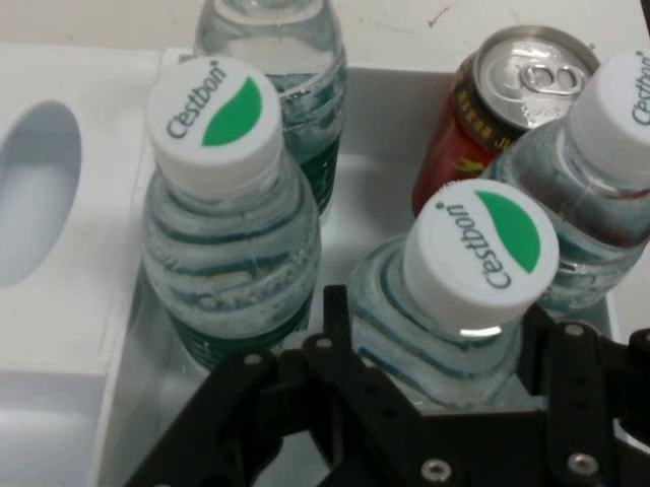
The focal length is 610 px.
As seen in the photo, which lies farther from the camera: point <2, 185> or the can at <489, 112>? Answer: Looks like point <2, 185>.
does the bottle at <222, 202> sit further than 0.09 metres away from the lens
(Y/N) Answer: Y.
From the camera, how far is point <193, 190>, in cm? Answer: The depth is 15.1 centimetres.
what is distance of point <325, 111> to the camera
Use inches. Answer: Roughly 8.9 inches.
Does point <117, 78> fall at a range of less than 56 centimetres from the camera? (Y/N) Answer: Y.
